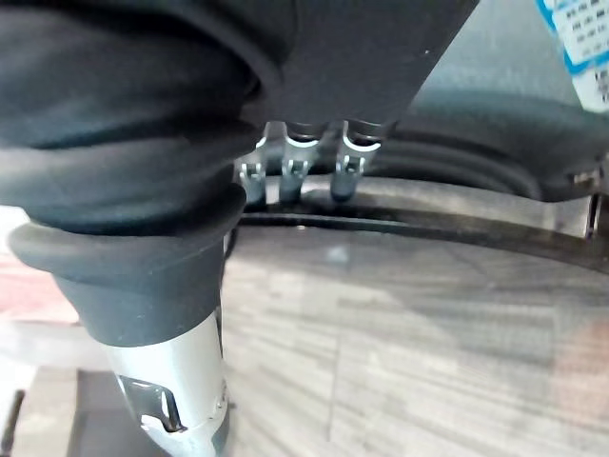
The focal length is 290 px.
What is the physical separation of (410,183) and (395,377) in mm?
88

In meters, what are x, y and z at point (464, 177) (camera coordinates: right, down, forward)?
(0.084, -0.031, 0.143)

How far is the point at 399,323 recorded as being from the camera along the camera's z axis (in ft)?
0.43

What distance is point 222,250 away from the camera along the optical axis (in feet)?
0.20

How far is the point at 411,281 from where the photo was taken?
0.14 metres

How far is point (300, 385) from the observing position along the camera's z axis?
12.2cm

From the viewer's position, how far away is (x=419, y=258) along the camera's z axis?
0.456ft

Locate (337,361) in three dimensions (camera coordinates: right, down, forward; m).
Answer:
(0.018, 0.053, 0.125)

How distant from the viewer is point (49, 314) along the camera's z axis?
16.7 centimetres

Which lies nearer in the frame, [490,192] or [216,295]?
[216,295]

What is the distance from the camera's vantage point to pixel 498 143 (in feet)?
0.41

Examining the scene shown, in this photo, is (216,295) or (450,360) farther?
(450,360)

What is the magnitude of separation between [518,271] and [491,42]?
4.45 inches

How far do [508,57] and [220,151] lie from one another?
0.557 ft

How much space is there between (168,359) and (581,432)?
0.16 m

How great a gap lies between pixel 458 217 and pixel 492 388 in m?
0.07

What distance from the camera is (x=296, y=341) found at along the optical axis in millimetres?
130

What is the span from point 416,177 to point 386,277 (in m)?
0.05

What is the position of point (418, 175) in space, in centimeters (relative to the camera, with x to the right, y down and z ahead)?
(5.9, -3.1, 14.0)

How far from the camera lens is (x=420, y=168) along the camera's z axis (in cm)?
14.0
